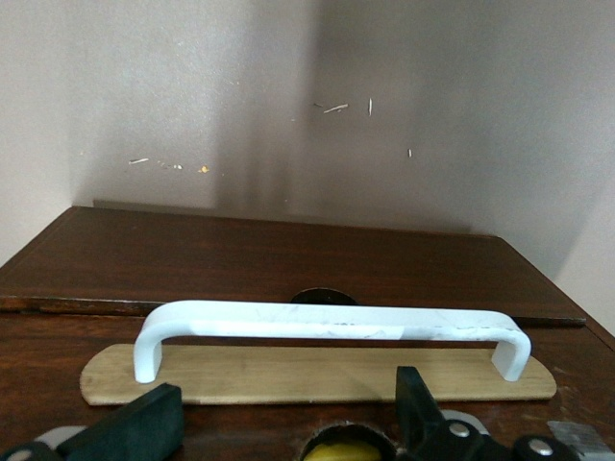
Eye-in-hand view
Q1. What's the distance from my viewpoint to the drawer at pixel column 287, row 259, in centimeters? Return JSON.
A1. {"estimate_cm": 23.4}

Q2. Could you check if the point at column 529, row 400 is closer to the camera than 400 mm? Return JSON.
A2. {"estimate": true}

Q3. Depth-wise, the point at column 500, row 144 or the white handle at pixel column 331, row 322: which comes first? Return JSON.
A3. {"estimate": "white handle at pixel column 331, row 322"}

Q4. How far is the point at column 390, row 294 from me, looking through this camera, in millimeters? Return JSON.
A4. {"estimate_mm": 215}

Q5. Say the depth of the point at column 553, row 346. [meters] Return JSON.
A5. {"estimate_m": 0.200}

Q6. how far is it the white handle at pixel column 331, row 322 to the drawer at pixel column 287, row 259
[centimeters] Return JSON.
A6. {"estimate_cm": 9.9}

